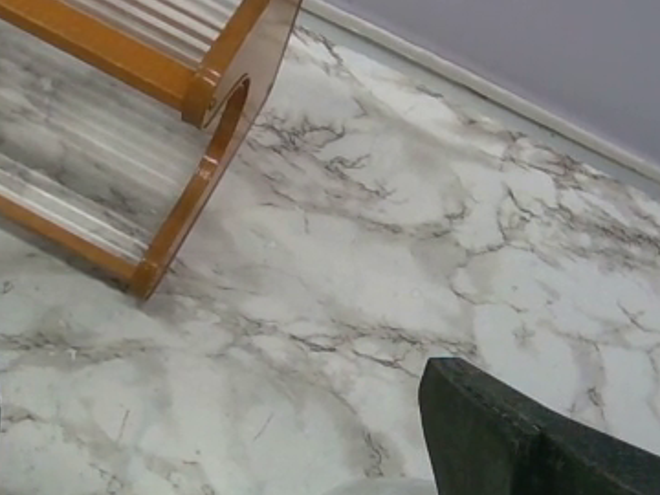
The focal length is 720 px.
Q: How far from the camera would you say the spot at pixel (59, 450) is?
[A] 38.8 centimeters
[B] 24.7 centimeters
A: A
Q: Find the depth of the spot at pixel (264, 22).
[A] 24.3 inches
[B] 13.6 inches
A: B
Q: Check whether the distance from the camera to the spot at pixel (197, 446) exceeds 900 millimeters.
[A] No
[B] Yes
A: A
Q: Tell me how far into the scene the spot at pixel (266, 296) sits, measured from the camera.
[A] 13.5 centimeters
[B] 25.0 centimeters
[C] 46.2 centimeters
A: C
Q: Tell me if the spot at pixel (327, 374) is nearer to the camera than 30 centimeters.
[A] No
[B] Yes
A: A
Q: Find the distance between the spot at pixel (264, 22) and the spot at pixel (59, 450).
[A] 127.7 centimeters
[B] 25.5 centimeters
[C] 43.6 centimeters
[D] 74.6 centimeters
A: B
